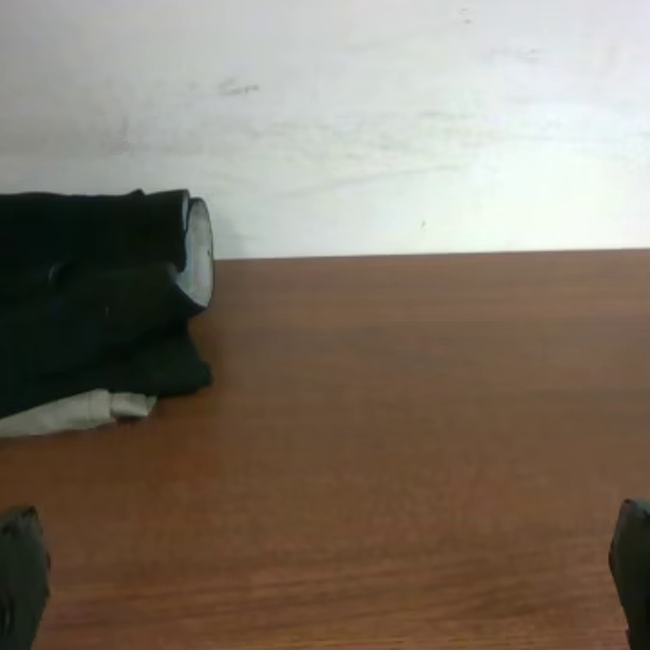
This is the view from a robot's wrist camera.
the grey cloth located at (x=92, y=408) distance from fingertips - 31 centimetres
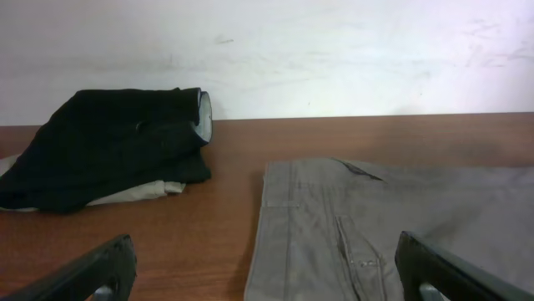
the grey cloth located at (x=340, y=205) distance from fingertips - 29 centimetres
